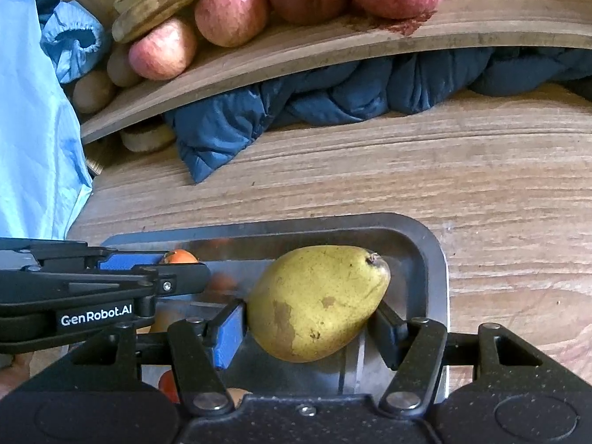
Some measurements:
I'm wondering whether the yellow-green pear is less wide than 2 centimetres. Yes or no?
no
